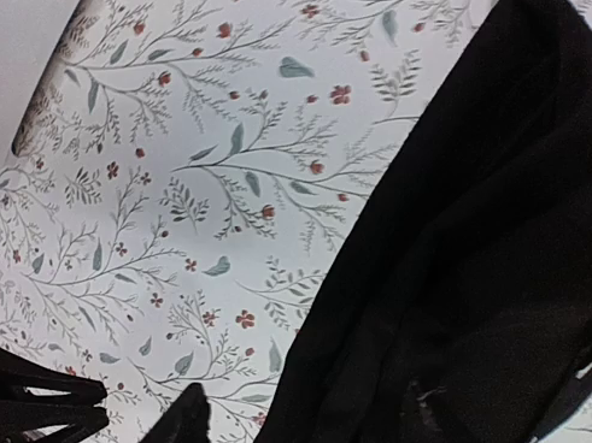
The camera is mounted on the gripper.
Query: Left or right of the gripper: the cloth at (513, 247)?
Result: right
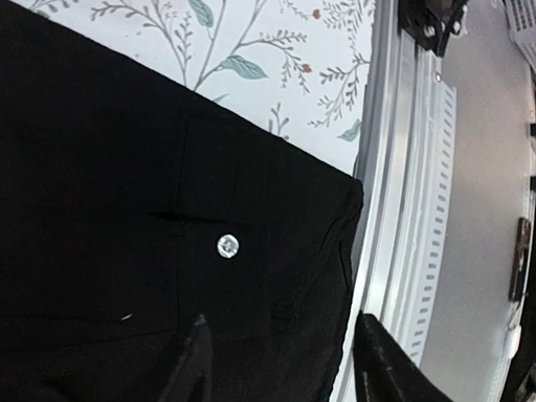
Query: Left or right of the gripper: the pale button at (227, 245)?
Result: left
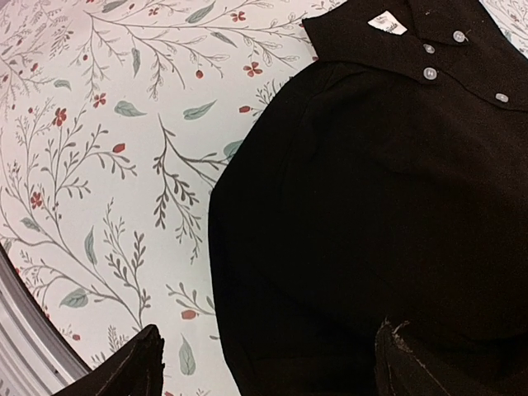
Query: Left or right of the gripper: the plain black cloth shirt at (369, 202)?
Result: right
